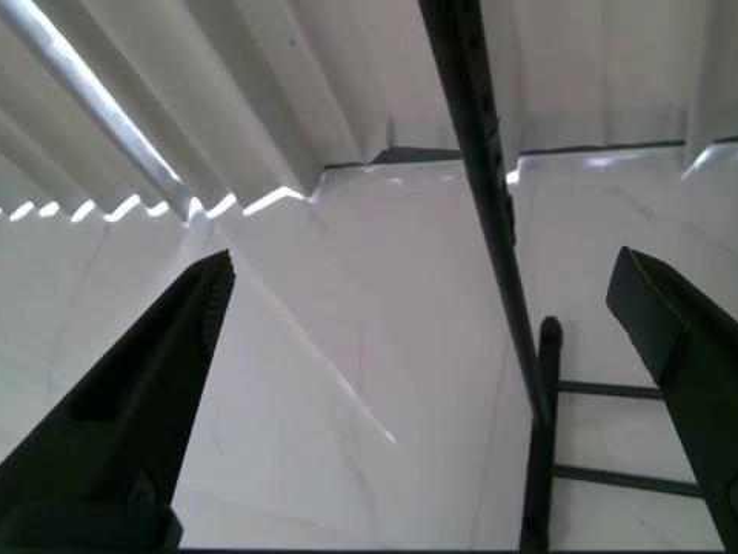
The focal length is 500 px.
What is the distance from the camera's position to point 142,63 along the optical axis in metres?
1.180

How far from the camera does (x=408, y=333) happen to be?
1.011 metres

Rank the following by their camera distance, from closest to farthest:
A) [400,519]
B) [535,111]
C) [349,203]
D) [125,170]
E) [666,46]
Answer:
1. [400,519]
2. [666,46]
3. [535,111]
4. [349,203]
5. [125,170]

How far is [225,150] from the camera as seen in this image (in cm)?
136.0

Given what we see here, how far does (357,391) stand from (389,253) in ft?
1.126

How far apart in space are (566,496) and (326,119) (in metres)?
1.010

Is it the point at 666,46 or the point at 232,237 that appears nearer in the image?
the point at 666,46

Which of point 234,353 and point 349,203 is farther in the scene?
point 349,203

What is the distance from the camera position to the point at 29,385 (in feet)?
4.290

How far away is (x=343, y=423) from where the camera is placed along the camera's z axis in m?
0.938

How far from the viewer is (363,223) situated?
1250 mm

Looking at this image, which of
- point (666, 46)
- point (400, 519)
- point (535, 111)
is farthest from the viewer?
point (535, 111)

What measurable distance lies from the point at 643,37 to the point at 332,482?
1.010m

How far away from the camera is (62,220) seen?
5.669 feet

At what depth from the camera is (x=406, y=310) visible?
1046 millimetres

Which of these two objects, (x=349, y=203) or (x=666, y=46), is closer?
(x=666, y=46)

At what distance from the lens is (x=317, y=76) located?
1.203 metres

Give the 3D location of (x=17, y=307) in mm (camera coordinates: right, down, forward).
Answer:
(-1068, 92, 1531)

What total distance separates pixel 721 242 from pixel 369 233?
72.6 cm

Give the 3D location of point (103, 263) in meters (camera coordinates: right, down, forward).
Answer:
(-0.793, -0.038, 1.506)

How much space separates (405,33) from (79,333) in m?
1.134

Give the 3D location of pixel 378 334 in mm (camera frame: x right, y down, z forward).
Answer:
(21, 120, 1032)

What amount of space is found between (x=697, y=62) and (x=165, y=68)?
44.50 inches
